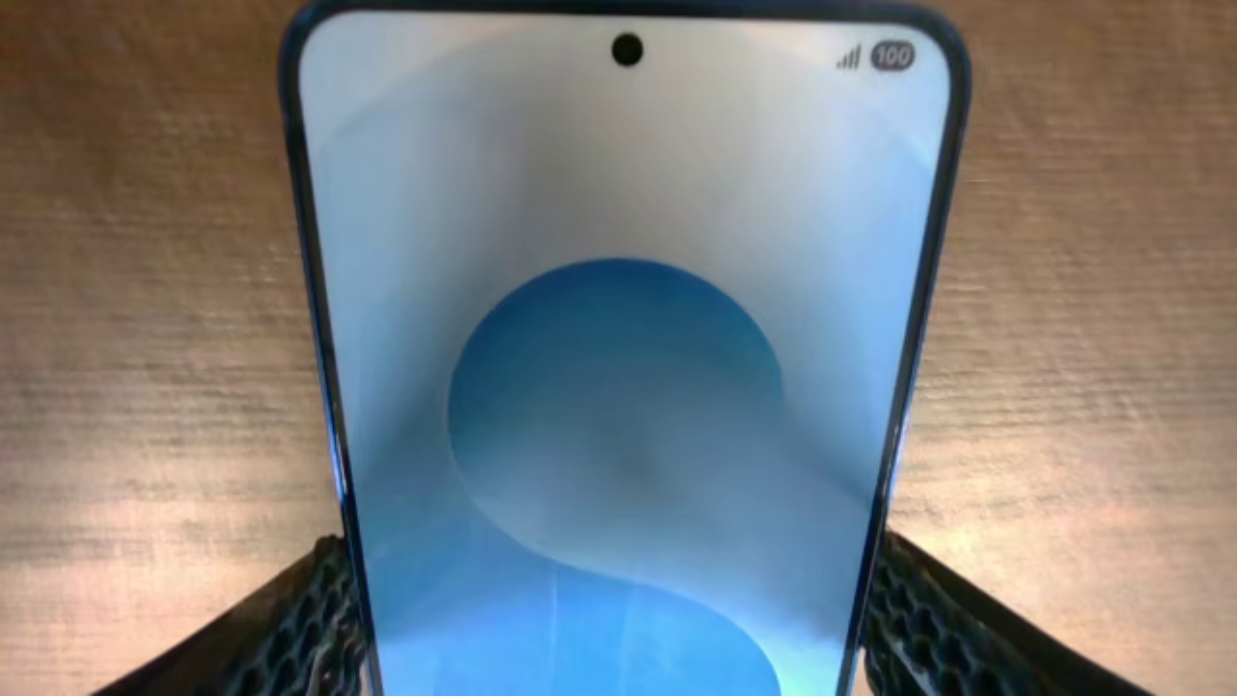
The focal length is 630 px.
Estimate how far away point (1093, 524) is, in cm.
10.7
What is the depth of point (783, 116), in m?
0.071
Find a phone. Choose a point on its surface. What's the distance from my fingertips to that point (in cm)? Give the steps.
Where the fingertips would meet: pixel (613, 572), depth ≈ 9.5 cm
Phone: pixel (621, 190), depth ≈ 7.4 cm
Forward = object depth - fingertip depth = 7.4 - 9.5 = -2.1 cm
Right of the fingertips ≈ 0.1 cm
Down from the fingertips ≈ -5.2 cm
Distance = √(forward² + right² + down²) = √((-2.1)² + 0.1² + (-5.2)²) = 5.6 cm
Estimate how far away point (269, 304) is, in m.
0.085
